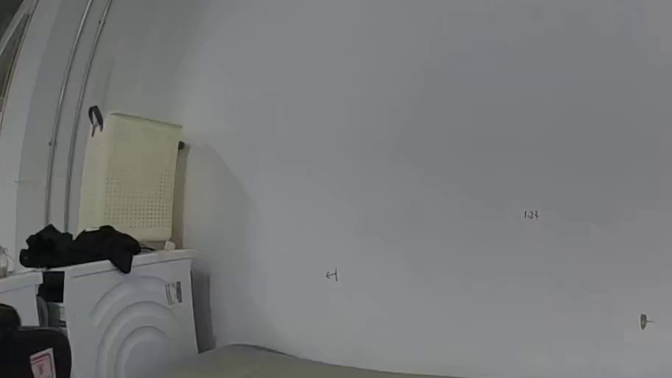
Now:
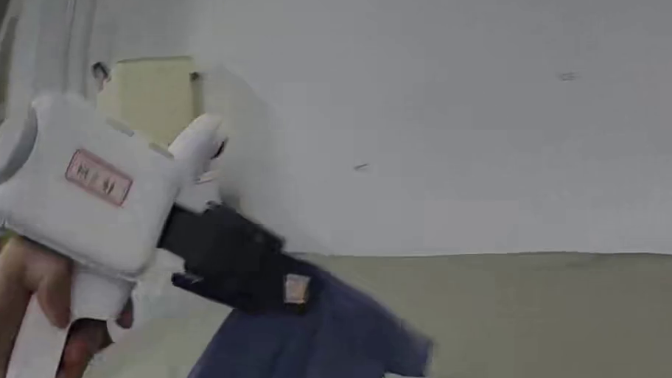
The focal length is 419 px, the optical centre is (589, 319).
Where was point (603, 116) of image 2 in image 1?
[563, 254]
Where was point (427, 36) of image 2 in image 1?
[406, 156]
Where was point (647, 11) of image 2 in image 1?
[610, 155]
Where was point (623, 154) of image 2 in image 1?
[578, 290]
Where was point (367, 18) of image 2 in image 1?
[352, 127]
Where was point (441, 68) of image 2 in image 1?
[416, 190]
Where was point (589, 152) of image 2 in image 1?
[548, 287]
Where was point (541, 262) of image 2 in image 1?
out of view
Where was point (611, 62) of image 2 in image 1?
[574, 202]
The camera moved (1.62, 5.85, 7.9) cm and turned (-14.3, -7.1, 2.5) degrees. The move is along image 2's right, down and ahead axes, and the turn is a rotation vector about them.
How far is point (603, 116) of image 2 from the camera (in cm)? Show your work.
In image 1: (563, 254)
Lens distortion: too large to triangulate
Depth by eye ≈ 100.4 cm
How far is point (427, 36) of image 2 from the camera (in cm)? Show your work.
In image 1: (406, 156)
Lens distortion: too large to triangulate
Depth by eye ≈ 93.7 cm
